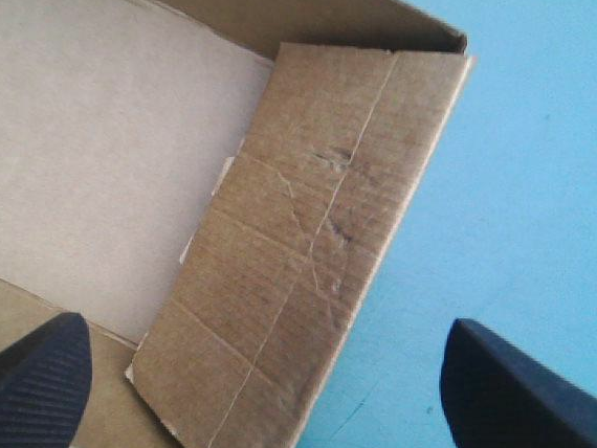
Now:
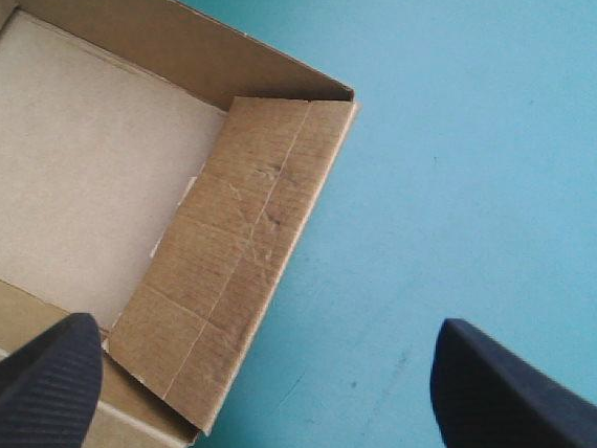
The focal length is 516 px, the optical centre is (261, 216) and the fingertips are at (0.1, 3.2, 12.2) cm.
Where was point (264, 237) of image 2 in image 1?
[330, 257]
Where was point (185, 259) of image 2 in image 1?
[223, 272]
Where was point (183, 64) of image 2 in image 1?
out of view
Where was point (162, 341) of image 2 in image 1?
[198, 383]
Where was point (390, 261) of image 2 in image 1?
[480, 257]
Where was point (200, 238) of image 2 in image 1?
[241, 245]
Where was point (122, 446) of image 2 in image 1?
out of view
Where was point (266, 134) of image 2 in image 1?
[328, 102]
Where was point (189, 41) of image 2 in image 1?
out of view
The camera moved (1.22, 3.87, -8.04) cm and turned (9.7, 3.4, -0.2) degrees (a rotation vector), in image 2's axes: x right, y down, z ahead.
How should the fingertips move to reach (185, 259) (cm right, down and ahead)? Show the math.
Same point in image 1: (223, 272)
Lens distortion: small
Without the rotation = (223, 272) rotated by (-9.7, -3.4, 0.2) degrees = (190, 363)
Disparity in y = 363 − 259 = 104 px
Pixels from centre = 363 − 216 = 147 px
Depth = (focal length × move down − pixels from centre × move ahead) / disparity = (516 × 3.87 − 147 × (-8.04)) / 104 = (1996.92 − (-1181.88)) / 104 = 3178.8 / 104 = 30.6 cm
Right of the camera = (x − centre x) × depth / focal length = (185 − 261) × 30.6 / 516 = -4.5 cm
Down from the camera = (y − centre y) × depth / focal length = (259 − 216) × 30.6 / 516 = 2.5 cm
Offset = (right, down, depth) − fingertips = (-4.5, 2.5, 30.6) − (0.1, 3.2, 12.2) = (-4.6, -0.7, 18.4) cm
Between the fingers? no
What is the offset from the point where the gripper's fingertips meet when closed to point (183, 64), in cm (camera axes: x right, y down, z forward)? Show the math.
Same point in image 1: out of view, so can't triangulate
Depth ≈ 33.9 cm
Right of the camera = (x − centre x) × depth / focal length = (183 − 261) × 33.9 / 516 = -5.1 cm
Down from the camera = (y − centre y) × depth / focal length = (64 − 216) × 33.9 / 516 = -10.0 cm
Offset = (right, down, depth) − fingertips = (-5.1, -10.0, 33.9) − (0.1, 3.2, 12.2) = (-5.2, -13.2, 21.7) cm
Between the fingers? no
